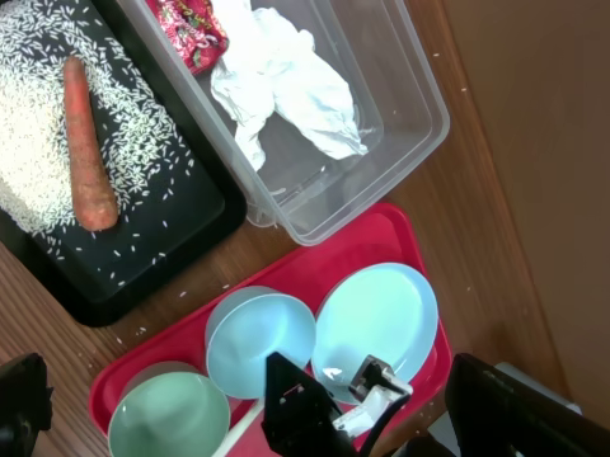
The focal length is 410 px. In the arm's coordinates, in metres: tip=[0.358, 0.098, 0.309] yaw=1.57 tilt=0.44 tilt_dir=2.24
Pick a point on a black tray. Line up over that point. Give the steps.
Black tray: at (205, 213)
Spot straight below the gripper: (133, 205)
Offset right in the image ≈ 0.069 m
Offset up in the image ≈ -0.011 m
Image right, in the arm's axes = (cos(yaw), sin(yaw)) = (cos(1.57), sin(1.57)) = (0.001, 1.000)
Image up, in the arm's axes = (-sin(yaw), cos(yaw)) = (-1.000, 0.001)
Move = offset right * image right + offset up * image up = 0.069 * (0.001, 1.000) + (-0.011) * (-1.000, 0.001) = (0.011, 0.069) m
Goal = tip + move = (0.358, 0.098) + (0.011, 0.069) = (0.369, 0.167) m
Distance to move = sqrt(0.011^2 + 0.069^2) = 0.070 m
Lined up to begin with (within 0.02 m)? 0.070 >= 0.02, so no
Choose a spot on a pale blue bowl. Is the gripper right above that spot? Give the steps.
Pale blue bowl: at (262, 324)
Spot straight below the gripper: (133, 205)
Offset right in the image ≈ 0.131 m
Offset up in the image ≈ -0.137 m
Image right, in the arm's axes = (cos(yaw), sin(yaw)) = (cos(1.57), sin(1.57)) = (0.001, 1.000)
Image up, in the arm's axes = (-sin(yaw), cos(yaw)) = (-1.000, 0.001)
Move = offset right * image right + offset up * image up = 0.131 * (0.001, 1.000) + (-0.137) * (-1.000, 0.001) = (0.137, 0.131) m
Goal = tip + move = (0.358, 0.098) + (0.137, 0.131) = (0.495, 0.229) m
Distance to move = sqrt(0.137^2 + 0.131^2) = 0.190 m
Lined up (within 0.02 m)? 0.190 >= 0.02, so no
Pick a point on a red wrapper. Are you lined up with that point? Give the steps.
Red wrapper: at (200, 26)
Spot straight below the gripper: (133, 205)
Offset right in the image ≈ 0.058 m
Offset up in the image ≈ 0.156 m
Image right, in the arm's axes = (cos(yaw), sin(yaw)) = (cos(1.57), sin(1.57)) = (0.001, 1.000)
Image up, in the arm's axes = (-sin(yaw), cos(yaw)) = (-1.000, 0.001)
Move = offset right * image right + offset up * image up = 0.058 * (0.001, 1.000) + 0.156 * (-1.000, 0.001) = (-0.156, 0.058) m
Goal = tip + move = (0.358, 0.098) + (-0.156, 0.058) = (0.202, 0.156) m
Distance to move = sqrt((-0.156)^2 + 0.058^2) = 0.166 m
Lined up (within 0.02 m)? 0.166 >= 0.02, so no
